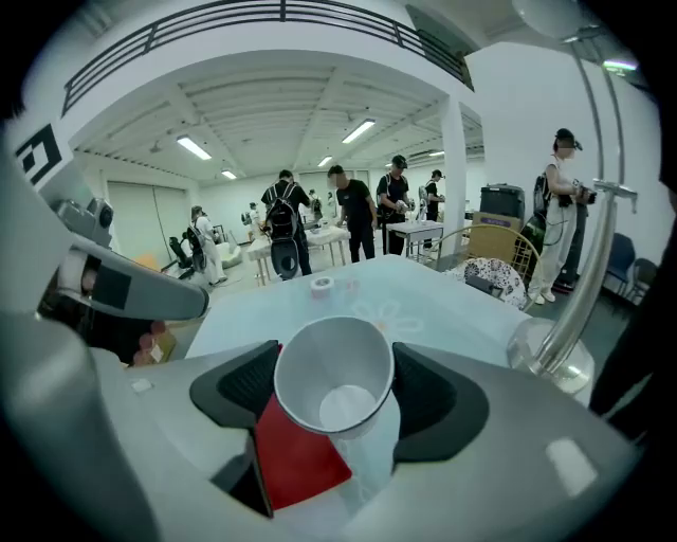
Q: How far does the camera sit from the surface at (x=409, y=139), in centimetres? Roughly is fine. Write numbers in words.
A: three hundred thirty-four centimetres
Q: Is it the case that the surface at (x=345, y=188) is closer to the camera than the surface at (x=266, y=126)? Reply YES or NO.
A: YES
Q: How far does the surface at (x=305, y=148) sit from the surface at (x=328, y=126), in centimetres? Roughly is fine. Write numbers in words.
A: one hundred thirteen centimetres
Q: What's the camera's distance to the surface at (x=288, y=142), in centimetres? Roughly is fine. Write numbers in words.
A: three hundred twenty-eight centimetres
Q: please estimate depth for the surface at (x=305, y=148)
Use centimetres. Roughly is fine. Write numbers in words.
A: three hundred sixty-five centimetres
Q: Need the closer of the surface at (x=328, y=126) and the surface at (x=370, y=125) to the camera.
A: the surface at (x=370, y=125)
